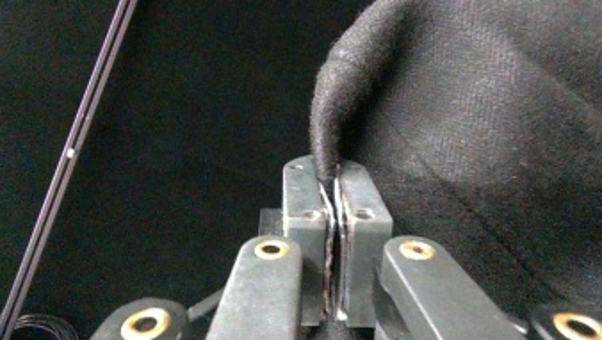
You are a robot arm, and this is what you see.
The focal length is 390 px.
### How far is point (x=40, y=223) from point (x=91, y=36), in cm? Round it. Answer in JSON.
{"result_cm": 53}

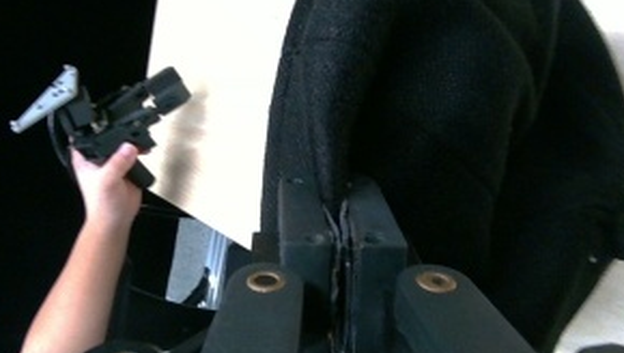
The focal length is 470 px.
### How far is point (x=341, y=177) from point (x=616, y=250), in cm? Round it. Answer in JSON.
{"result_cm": 20}

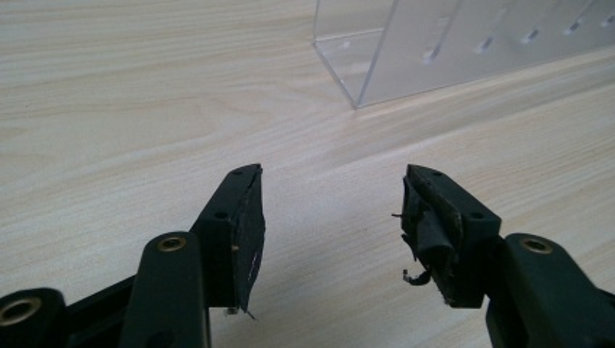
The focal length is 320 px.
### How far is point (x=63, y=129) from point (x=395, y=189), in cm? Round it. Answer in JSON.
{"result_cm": 18}

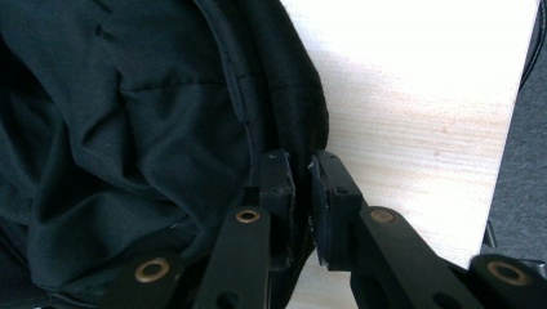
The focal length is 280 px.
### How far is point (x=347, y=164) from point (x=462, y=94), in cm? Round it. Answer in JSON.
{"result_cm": 7}

